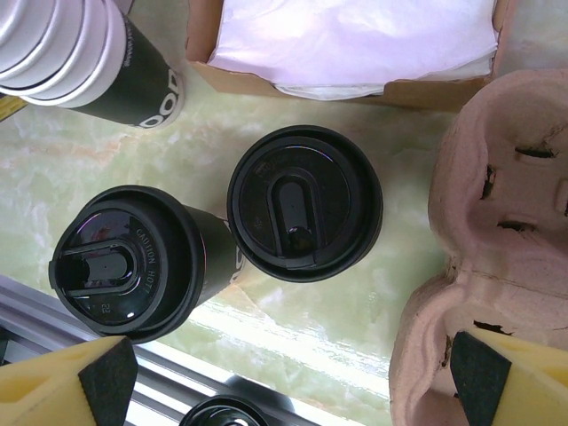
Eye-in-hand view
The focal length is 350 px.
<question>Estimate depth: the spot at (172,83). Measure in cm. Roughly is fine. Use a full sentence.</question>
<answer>From the viewpoint of this photo, the spot at (172,83) is 29 cm away.</answer>
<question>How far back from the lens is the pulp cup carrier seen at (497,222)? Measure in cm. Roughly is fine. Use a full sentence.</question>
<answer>In camera coordinates, the pulp cup carrier seen at (497,222) has a depth of 21 cm.</answer>
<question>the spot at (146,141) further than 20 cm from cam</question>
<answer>Yes</answer>
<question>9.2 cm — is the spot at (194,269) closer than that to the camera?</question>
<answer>No</answer>
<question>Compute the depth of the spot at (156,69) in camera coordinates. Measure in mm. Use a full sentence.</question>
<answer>Looking through the camera, the spot at (156,69) is about 268 mm away.</answer>
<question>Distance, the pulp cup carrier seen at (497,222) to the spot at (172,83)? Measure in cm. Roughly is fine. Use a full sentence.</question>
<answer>distance from the pulp cup carrier seen at (497,222) to the spot at (172,83) is roughly 27 cm</answer>
